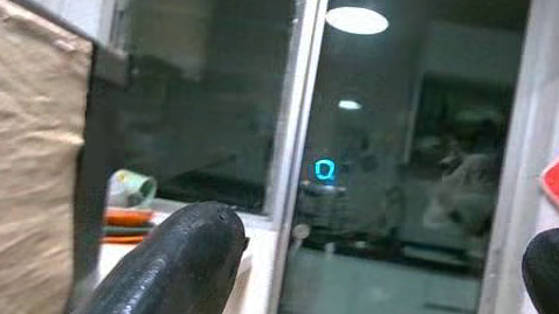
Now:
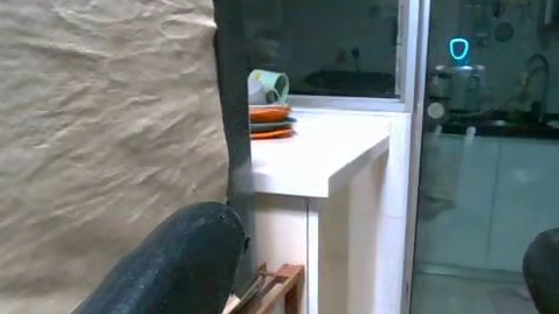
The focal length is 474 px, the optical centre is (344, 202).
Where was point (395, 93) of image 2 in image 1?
[264, 211]
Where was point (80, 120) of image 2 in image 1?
out of view
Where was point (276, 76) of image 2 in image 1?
[143, 180]
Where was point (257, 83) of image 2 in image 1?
[121, 185]
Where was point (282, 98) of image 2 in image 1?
[146, 201]
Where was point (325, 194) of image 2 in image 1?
hidden
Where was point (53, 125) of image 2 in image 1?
out of view
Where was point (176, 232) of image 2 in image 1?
on the gripper
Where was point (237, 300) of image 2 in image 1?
out of view
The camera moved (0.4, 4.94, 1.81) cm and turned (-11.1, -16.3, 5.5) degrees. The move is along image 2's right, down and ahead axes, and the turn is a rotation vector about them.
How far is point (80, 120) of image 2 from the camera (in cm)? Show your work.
Same point in image 1: out of view, so can't triangulate
Depth by eye ≈ 36.2 cm
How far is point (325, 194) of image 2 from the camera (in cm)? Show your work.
Same point in image 1: hidden, so can't triangulate
Depth by eye ≈ 75.1 cm
